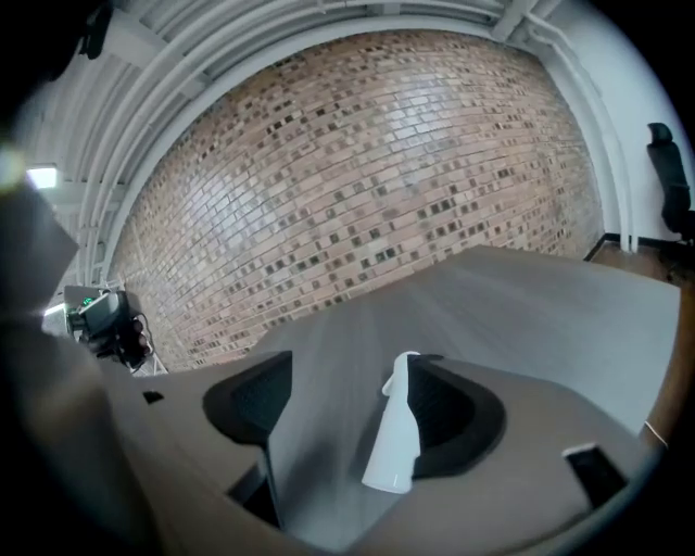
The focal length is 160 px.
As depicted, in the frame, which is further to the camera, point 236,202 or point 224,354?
point 224,354

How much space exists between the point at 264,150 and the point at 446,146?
0.989m

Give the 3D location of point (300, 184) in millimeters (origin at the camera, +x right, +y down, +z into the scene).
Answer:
(-243, -457, 757)

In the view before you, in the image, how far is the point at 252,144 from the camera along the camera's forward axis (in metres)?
0.712

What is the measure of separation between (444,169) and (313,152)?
2.244ft

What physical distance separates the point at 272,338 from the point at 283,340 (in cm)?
12.0

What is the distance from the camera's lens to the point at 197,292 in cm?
95.2

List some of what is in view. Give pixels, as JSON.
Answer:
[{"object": "bottle", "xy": [393, 436]}]

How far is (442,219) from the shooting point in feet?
2.468

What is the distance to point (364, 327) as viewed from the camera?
486mm

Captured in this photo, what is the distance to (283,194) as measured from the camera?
774 millimetres

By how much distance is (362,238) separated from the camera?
0.802m

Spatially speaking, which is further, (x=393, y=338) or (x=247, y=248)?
(x=247, y=248)

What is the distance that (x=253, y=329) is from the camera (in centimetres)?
97.1

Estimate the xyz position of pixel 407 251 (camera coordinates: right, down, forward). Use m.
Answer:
(0.304, -0.113, 0.800)

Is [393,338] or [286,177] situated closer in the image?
[393,338]

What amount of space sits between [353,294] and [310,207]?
19.89 inches

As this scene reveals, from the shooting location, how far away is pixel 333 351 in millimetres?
429
